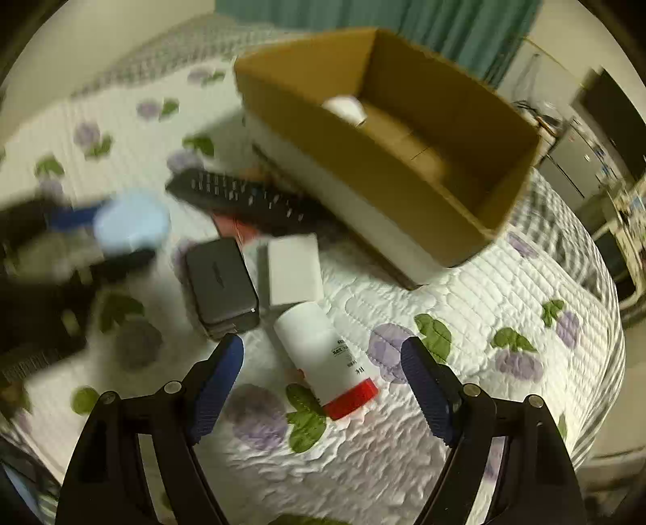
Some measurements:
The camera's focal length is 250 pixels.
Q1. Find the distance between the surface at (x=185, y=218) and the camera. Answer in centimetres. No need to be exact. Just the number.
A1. 20

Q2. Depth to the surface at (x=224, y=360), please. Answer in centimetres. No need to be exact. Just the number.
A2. 9

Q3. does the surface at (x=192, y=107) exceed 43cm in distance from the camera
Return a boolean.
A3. false

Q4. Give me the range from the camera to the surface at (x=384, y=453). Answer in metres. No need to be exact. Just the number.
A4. 0.12

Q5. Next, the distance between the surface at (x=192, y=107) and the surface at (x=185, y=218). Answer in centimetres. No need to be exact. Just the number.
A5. 19

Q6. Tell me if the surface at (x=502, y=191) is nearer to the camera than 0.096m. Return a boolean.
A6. false

